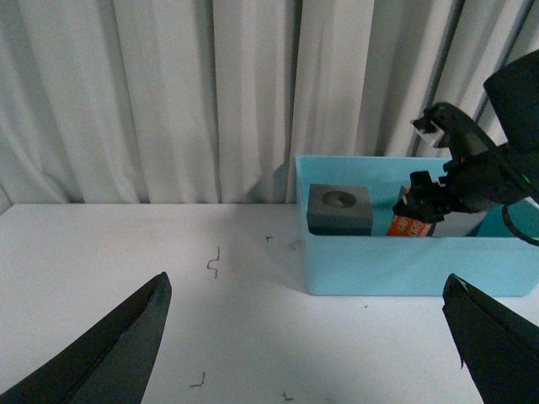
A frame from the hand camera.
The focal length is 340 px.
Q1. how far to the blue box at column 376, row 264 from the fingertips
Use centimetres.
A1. 32.7 centimetres.

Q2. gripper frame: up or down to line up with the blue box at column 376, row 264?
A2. Down.

